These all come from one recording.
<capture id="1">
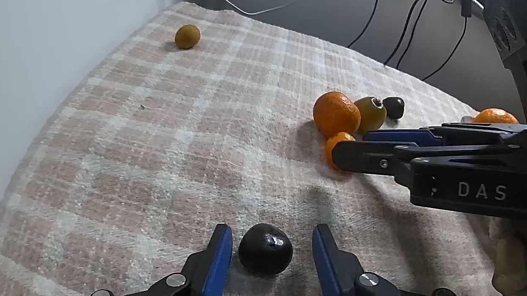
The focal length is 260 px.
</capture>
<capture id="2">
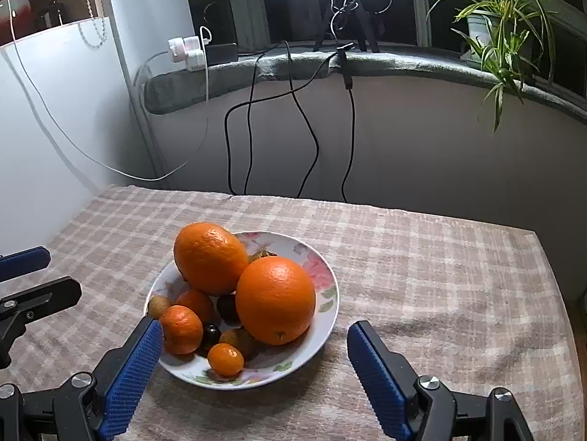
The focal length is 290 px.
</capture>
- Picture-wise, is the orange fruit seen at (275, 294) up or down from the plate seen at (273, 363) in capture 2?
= up
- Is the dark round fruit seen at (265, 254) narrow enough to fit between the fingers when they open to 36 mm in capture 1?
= Yes.
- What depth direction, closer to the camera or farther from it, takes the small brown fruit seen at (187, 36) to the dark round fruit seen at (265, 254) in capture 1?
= closer
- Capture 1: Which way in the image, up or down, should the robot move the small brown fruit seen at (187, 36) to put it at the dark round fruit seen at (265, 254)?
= down
